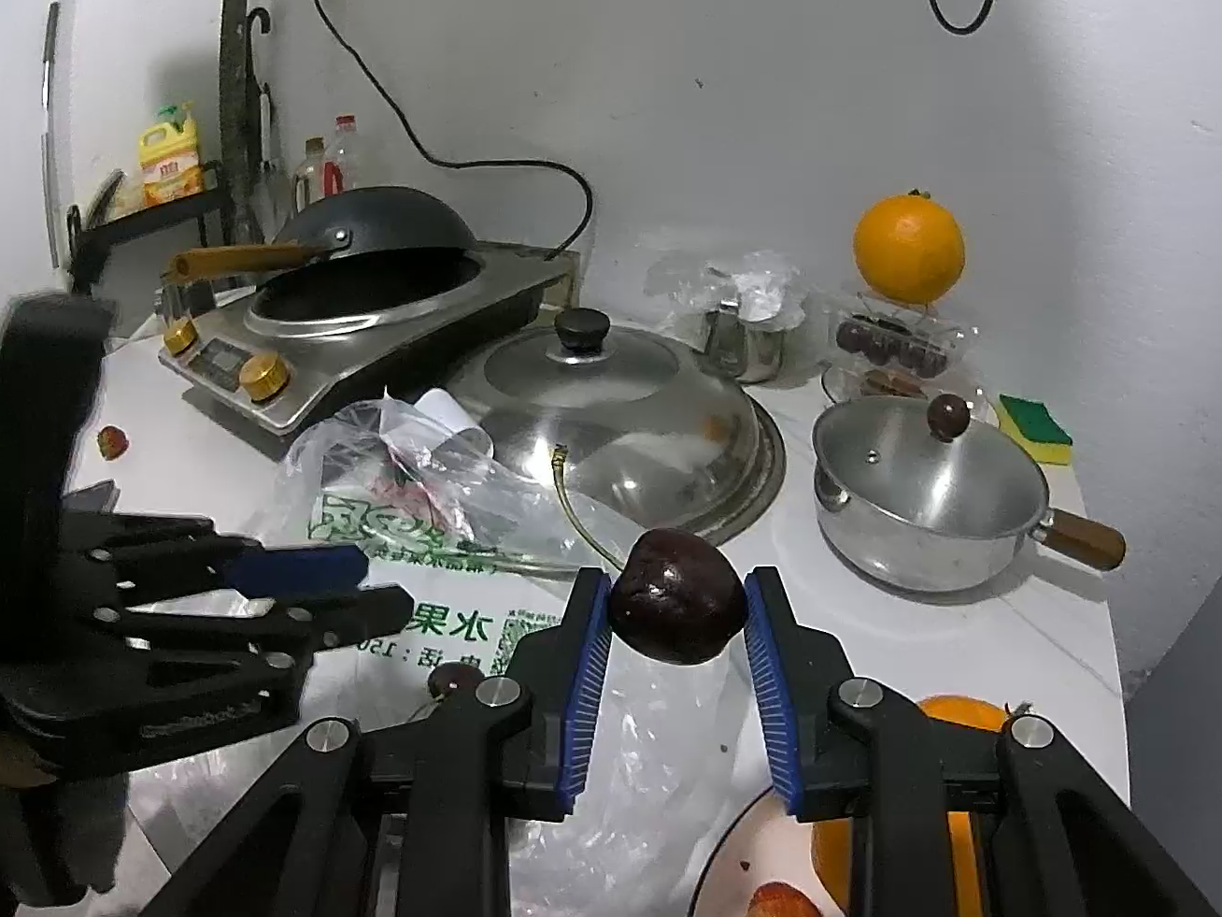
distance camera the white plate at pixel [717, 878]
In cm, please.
16.3

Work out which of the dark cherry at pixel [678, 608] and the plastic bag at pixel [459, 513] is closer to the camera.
dark cherry

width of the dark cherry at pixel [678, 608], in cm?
2.7

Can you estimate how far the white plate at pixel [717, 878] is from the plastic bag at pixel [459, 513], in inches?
9.6

